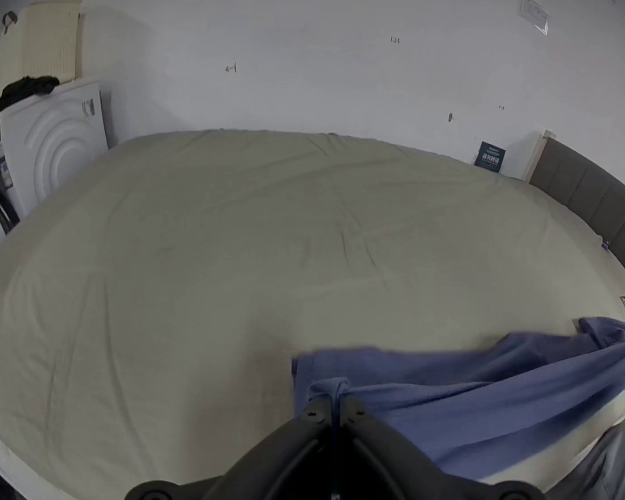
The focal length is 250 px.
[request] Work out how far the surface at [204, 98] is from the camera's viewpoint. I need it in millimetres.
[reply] 921 mm.
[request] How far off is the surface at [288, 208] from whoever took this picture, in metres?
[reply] 0.445 m.
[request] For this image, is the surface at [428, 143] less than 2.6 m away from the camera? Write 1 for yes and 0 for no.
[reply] 1
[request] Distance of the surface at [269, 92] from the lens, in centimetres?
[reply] 92.4 cm.
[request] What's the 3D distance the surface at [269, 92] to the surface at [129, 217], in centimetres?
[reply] 79.7 cm.
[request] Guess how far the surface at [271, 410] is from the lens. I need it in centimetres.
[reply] 18.9 cm.
